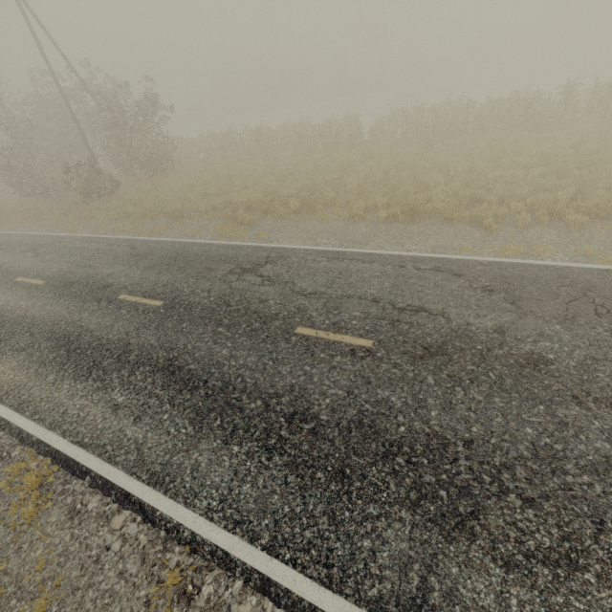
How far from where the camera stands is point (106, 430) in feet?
17.9

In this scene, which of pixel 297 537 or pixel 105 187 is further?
pixel 105 187

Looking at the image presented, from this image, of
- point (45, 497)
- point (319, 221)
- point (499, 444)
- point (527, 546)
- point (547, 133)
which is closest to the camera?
point (527, 546)

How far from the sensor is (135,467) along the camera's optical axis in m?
4.82

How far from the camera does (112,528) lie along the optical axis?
433 centimetres

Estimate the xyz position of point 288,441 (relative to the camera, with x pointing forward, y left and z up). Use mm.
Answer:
(4652, 269, -2057)

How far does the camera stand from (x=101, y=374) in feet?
21.5

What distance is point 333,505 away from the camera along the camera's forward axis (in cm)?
390

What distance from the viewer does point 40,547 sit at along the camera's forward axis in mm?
4312

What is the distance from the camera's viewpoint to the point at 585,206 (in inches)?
332

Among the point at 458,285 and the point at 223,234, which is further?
the point at 223,234

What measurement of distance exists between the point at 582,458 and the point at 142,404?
6743 mm

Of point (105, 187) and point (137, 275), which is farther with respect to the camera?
point (105, 187)

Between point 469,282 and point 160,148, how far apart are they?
2184 centimetres

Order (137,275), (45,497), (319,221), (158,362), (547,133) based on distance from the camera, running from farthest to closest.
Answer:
1. (547,133)
2. (319,221)
3. (137,275)
4. (158,362)
5. (45,497)

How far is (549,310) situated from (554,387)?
1.90 metres

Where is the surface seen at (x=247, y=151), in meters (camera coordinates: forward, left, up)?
(22.28, 4.28, 11.25)

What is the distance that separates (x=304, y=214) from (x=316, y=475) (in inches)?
392

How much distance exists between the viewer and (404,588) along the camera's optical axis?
3219mm

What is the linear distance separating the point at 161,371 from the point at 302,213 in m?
8.36

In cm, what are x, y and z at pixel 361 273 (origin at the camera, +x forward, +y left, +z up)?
(785, -144, 85)

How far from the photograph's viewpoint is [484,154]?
13641mm
